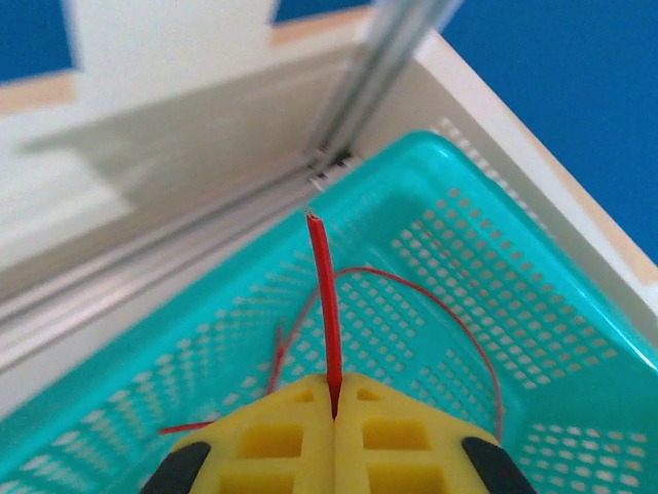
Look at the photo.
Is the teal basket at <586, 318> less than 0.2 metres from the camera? no
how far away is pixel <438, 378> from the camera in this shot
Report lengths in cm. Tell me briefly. Measured from the camera, pixel <438, 378> is 31.6 centimetres away.
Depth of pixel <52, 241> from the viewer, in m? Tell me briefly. The range from the camera to pixel <52, 241> is 0.256 metres.
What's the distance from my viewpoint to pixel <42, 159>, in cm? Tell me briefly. From where the picture was taken, pixel <42, 159> is about 19.9 centimetres away.
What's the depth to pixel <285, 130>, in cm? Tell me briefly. From where the picture was taken, pixel <285, 130> is about 35.8 centimetres away.
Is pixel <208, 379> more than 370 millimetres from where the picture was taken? no
